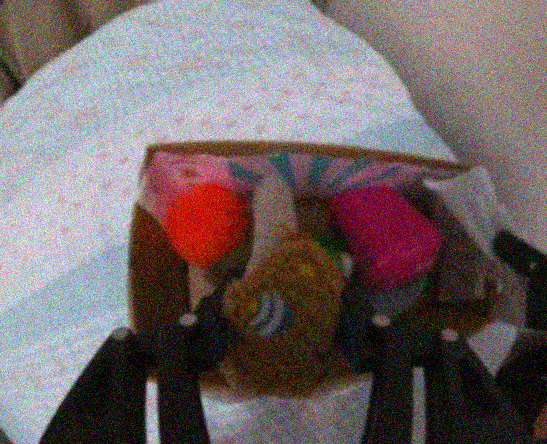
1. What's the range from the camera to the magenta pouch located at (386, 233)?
15.3 centimeters
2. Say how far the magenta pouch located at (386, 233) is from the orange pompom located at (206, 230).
13.4 centimeters
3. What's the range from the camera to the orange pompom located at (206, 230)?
18.0 centimeters
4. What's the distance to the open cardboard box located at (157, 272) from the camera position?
17.1 centimeters
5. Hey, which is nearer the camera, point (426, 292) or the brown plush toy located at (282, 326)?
the brown plush toy located at (282, 326)
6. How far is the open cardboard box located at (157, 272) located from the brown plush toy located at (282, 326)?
13.2 centimeters
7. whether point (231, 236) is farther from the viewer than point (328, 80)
nope
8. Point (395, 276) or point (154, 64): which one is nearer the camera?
point (395, 276)
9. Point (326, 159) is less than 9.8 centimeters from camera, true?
nope
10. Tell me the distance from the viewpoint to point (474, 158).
43.4 centimeters
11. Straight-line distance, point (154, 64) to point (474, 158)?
74.2 centimeters
